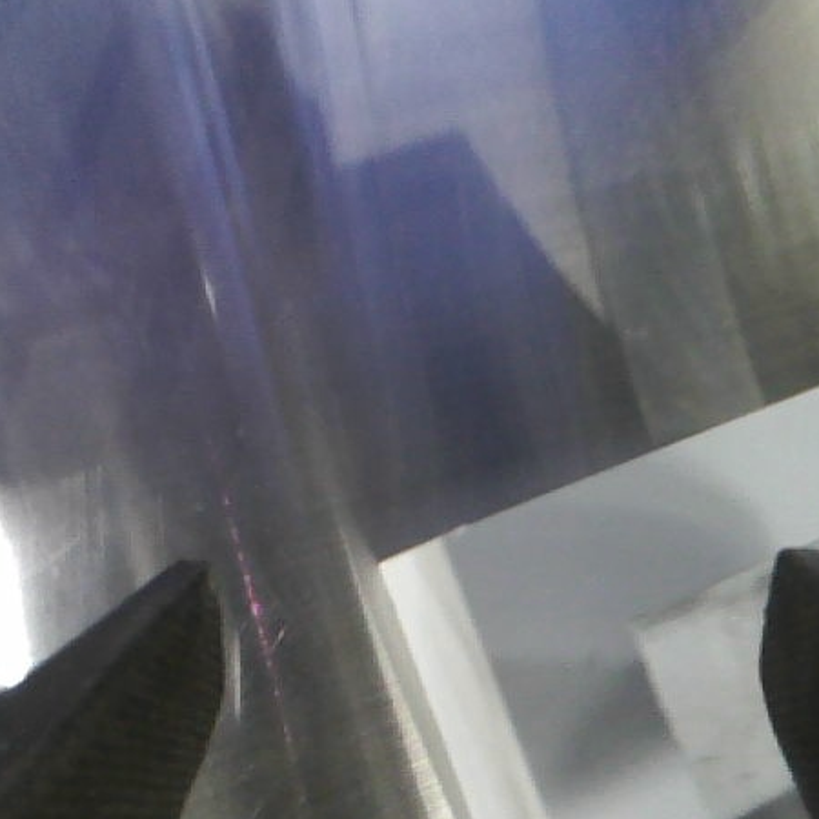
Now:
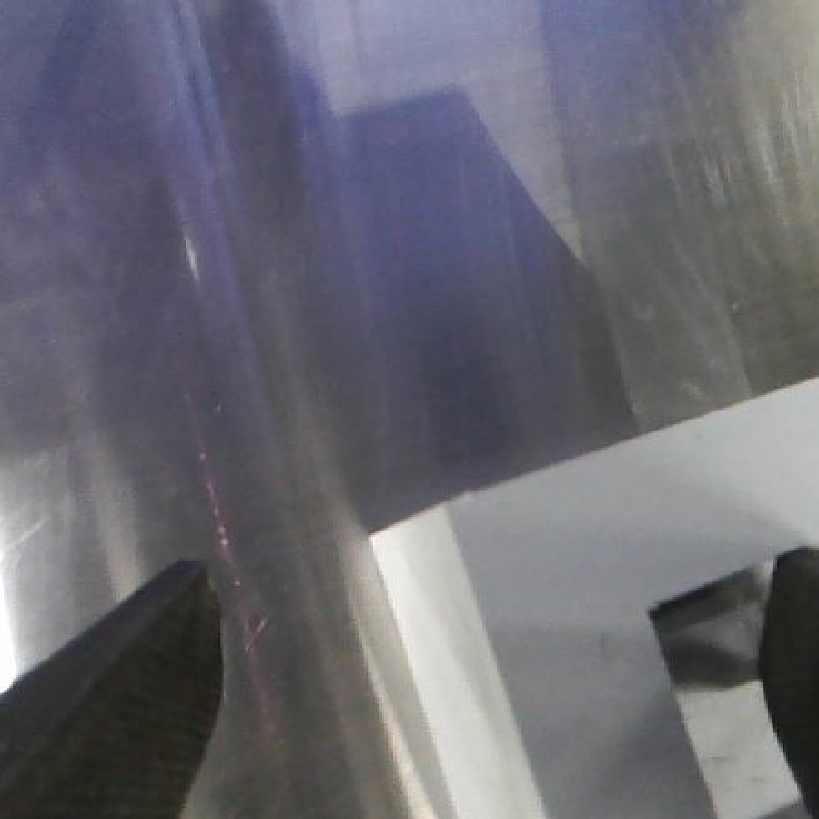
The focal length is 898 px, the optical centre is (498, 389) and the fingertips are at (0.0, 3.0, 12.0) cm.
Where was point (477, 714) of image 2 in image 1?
[483, 722]
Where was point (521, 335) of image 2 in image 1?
[524, 356]
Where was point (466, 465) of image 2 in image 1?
[474, 479]
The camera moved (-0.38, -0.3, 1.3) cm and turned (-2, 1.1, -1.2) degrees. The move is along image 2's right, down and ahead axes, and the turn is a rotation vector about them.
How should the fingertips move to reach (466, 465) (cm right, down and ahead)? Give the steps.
In image 1: (474, 479)
Lens distortion: small
With the camera's turn undone = (474, 479) rotated by (2, -1.1, 1.2) degrees = (455, 447)
Shift in y = 447 − 465 = -18 px
Pixels from centre = 447 − 389 = 58 px
Depth = (focal length × move down − pixels from centre × move ahead) ÷ shift = (898 × (-0.3) − 58 × 1.3) ÷ (-18) = (-269.4 − 75.4) ÷ (-18) = -344.8 ÷ (-18) = 19.2 cm
Right of the camera = (x − centre x) × depth ÷ focal length = (466 − 498) × 19.2 ÷ 898 = -0.7 cm
Down from the camera = (y − centre y) × depth ÷ focal length = (465 − 389) × 19.2 ÷ 898 = 1.6 cm
Offset = (right, down, depth) − fingertips = (-0.7, 1.6, 19.2) − (0.0, 3.0, 12.0) = (-0.7, -1.4, 7.2) cm
Between the fingers? no
